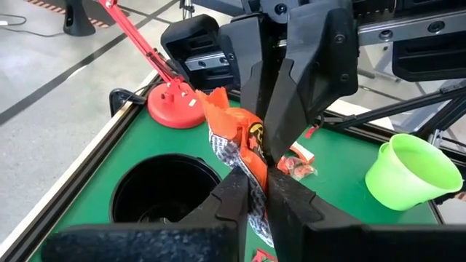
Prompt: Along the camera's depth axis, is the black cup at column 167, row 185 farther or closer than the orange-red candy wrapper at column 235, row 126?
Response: farther

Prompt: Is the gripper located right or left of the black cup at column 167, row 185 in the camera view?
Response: right

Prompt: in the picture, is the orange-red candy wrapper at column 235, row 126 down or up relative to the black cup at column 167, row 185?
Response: up

